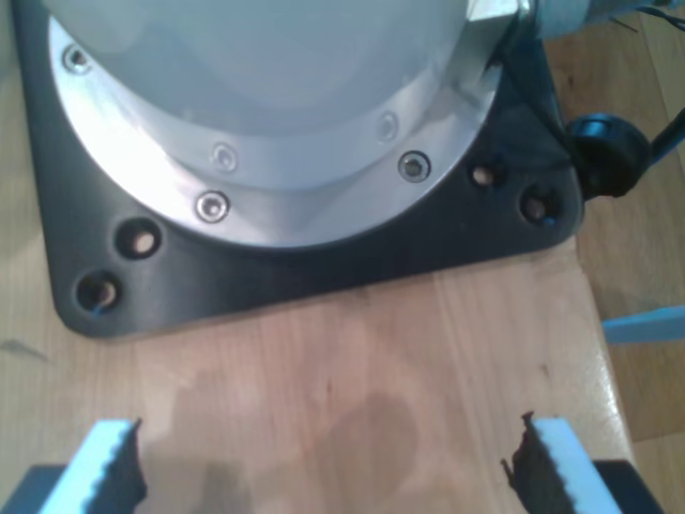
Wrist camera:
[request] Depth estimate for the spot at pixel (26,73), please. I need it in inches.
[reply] 7.3 in
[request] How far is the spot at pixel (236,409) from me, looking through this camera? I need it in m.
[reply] 0.177 m
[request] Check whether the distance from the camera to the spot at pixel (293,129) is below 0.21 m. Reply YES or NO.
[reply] YES
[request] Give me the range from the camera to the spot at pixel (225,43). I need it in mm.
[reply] 76 mm
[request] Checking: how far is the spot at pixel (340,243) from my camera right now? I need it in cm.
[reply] 16.7 cm
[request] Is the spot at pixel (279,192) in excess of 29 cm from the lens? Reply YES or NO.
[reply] NO
